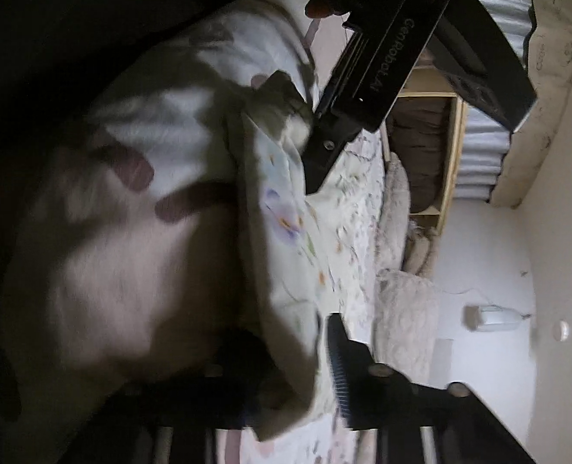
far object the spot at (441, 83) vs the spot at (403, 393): The spot at (441, 83)
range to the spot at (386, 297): 92.6 centimetres
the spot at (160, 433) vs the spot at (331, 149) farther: The spot at (331, 149)
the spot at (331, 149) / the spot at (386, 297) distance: 92.5 centimetres
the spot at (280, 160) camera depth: 10.9 centimetres
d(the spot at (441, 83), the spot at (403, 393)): 83.5 centimetres
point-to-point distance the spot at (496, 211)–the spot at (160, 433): 187.4 centimetres
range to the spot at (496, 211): 131.3 centimetres
